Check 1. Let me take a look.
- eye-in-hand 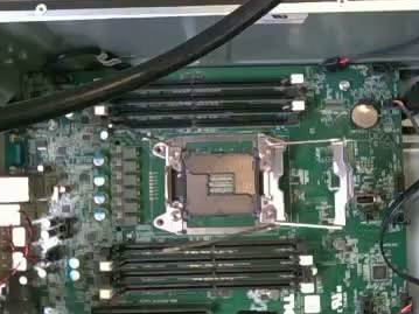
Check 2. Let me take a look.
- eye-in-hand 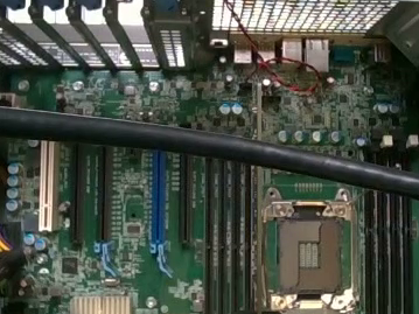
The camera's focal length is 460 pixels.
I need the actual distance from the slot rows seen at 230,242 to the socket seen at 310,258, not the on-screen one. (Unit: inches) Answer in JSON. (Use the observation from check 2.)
{"result_in": 2.5}
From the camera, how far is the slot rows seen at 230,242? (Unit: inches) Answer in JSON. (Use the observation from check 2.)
{"result_in": 14.0}
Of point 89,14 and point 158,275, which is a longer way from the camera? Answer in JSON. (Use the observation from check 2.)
{"result": "point 158,275"}
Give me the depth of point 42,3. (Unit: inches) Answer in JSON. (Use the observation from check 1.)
{"result_in": 8.3}
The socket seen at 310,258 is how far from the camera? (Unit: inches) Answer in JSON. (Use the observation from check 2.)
{"result_in": 14.0}
